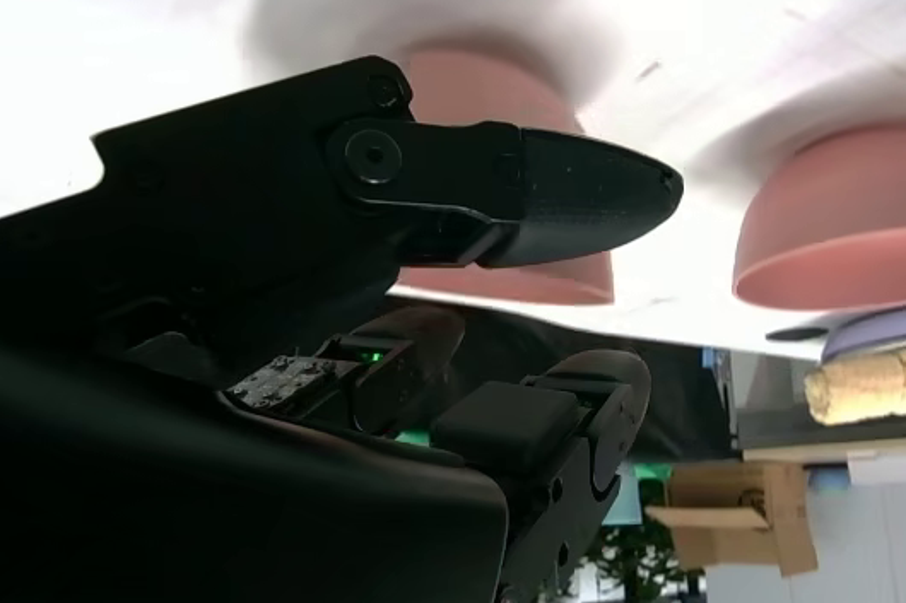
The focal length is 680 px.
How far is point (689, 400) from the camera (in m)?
1.054
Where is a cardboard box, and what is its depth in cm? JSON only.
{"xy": [734, 511], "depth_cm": 186.3}
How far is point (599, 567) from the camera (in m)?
3.729
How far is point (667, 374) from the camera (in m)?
1.038
